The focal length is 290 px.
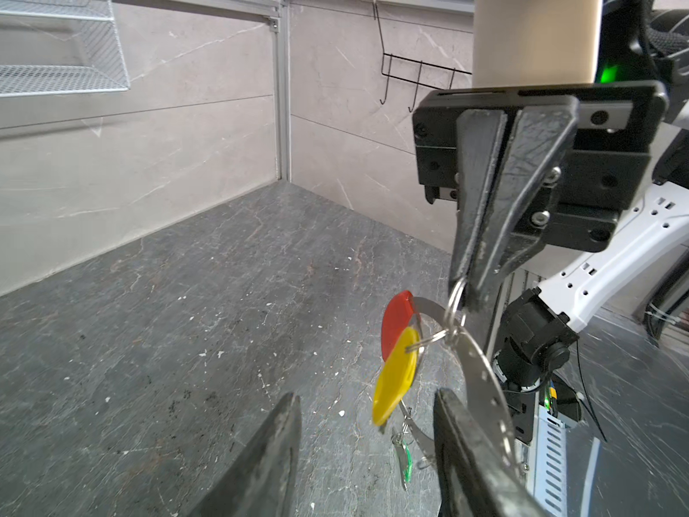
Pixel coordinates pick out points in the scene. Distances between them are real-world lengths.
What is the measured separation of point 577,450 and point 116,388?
2.066 ft

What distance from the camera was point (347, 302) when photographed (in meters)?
0.565

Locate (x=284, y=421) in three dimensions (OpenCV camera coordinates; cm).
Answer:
(-1.6, 4.2, 8.4)

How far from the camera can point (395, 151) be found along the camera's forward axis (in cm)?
74.5

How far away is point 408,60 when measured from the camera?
630 millimetres

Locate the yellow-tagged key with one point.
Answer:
(395, 376)

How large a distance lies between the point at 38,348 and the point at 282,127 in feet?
2.313

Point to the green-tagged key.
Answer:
(404,457)

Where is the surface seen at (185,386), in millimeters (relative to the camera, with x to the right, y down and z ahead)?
(-215, 163, 425)

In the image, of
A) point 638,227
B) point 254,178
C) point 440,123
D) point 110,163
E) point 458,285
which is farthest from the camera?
point 254,178

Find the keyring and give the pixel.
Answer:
(479, 380)

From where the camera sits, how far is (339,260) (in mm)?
660

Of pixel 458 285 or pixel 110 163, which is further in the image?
pixel 110 163

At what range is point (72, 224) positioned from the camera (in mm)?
578

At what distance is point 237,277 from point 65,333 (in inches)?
9.79

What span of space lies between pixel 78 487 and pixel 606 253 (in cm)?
64.6

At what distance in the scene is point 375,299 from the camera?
576 millimetres

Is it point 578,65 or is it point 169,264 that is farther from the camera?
point 169,264

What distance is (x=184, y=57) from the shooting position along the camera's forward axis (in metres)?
0.618

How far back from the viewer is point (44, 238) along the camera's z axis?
55.4 centimetres
